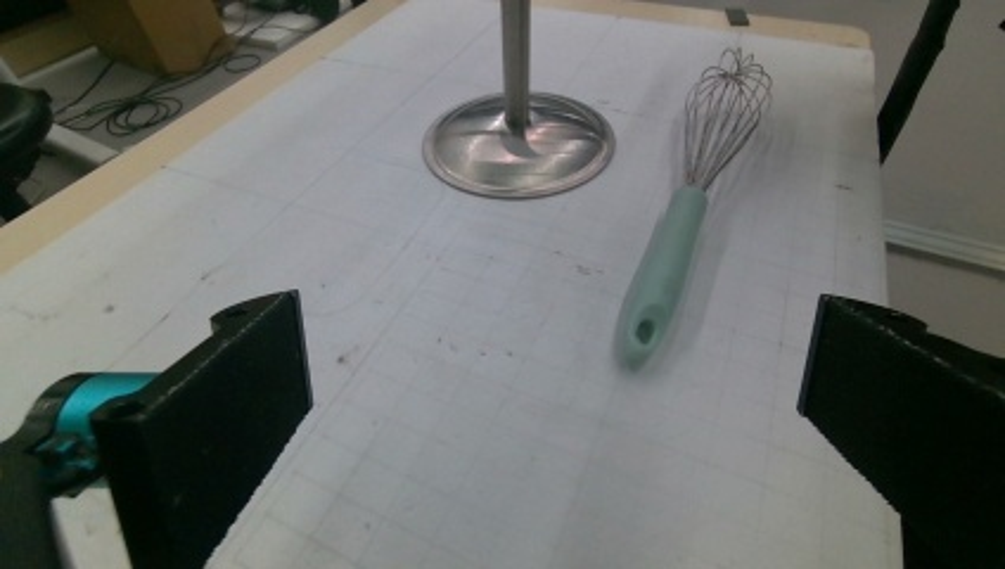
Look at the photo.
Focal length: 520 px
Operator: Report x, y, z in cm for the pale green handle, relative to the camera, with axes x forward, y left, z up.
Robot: [26.2, -7.4, -1.1]
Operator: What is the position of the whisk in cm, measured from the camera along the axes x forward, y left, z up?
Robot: [43.8, -19.1, 15.5]
